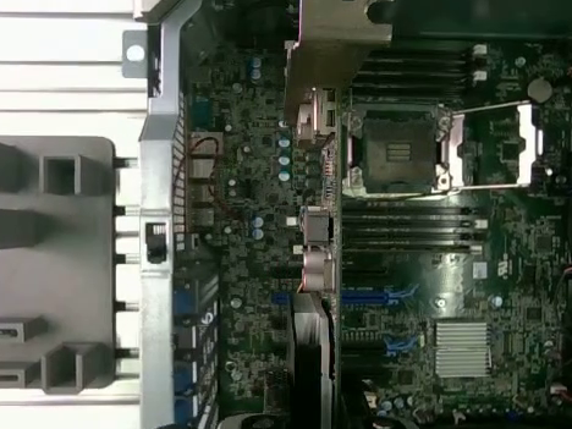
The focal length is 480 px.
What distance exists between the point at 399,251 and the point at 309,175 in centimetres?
9.4

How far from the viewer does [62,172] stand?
1.229 feet

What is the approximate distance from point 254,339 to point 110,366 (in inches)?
4.93

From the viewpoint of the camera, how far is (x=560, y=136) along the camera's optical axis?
0.390m

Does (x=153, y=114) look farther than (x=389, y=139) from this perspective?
No

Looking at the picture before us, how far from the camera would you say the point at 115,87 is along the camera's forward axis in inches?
15.99

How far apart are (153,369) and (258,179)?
0.190 meters

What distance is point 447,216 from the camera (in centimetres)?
38.4

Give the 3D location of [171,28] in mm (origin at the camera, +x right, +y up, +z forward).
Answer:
(-58, 95, 251)

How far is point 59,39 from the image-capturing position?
0.406 m

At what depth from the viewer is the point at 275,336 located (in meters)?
0.382

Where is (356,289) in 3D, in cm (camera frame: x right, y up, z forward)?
(5.6, -6.0, 38.3)

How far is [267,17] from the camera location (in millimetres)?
352

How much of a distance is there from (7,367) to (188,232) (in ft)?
0.609

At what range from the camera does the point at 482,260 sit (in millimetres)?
386

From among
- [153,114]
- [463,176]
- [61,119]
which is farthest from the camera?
[61,119]

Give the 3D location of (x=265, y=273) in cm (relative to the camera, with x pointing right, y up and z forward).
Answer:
(-1.6, -4.7, 38.3)

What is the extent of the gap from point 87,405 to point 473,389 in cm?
32.2

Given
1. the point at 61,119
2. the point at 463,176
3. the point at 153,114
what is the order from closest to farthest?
the point at 153,114 < the point at 463,176 < the point at 61,119

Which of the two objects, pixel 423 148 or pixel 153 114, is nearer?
pixel 153 114

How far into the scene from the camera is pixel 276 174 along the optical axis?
38.4 centimetres

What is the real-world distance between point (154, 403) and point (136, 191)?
21.5 centimetres

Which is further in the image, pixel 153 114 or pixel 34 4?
pixel 34 4
